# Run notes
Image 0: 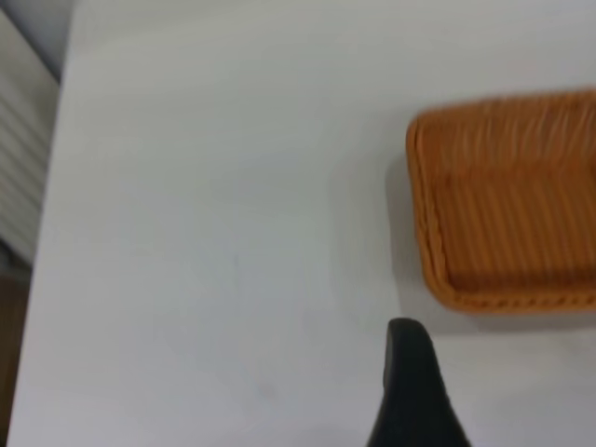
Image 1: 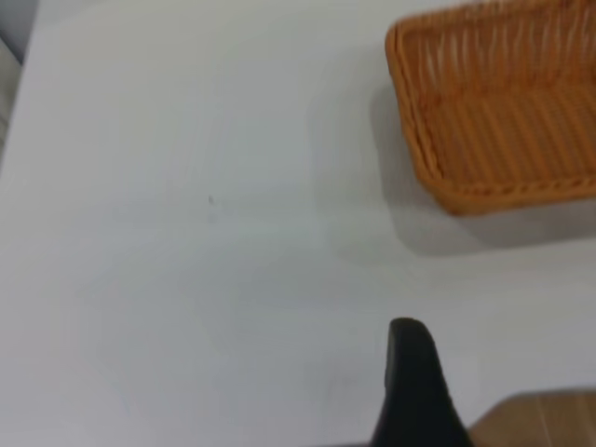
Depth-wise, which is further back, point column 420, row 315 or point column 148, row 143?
Point column 148, row 143.
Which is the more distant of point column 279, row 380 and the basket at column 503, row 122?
The basket at column 503, row 122.
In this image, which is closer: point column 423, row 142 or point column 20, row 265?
Point column 423, row 142.
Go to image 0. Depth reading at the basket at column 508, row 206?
About 23 in.
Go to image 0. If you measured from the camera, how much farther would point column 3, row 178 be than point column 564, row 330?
About 10 in.
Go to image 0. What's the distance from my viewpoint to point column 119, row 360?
About 22 in.
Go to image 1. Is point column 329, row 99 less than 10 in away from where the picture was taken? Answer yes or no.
No.
